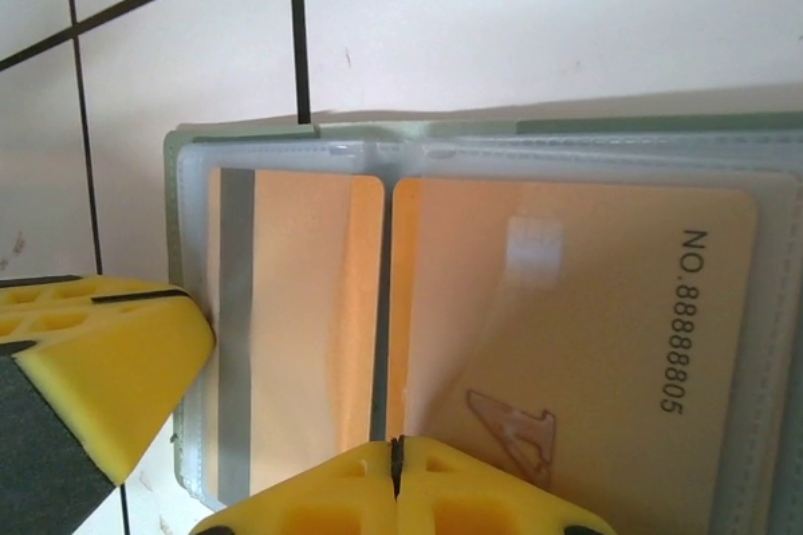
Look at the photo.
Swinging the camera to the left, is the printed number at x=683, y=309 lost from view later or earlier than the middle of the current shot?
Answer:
earlier
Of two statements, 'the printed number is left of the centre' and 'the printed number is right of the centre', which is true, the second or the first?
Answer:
the second
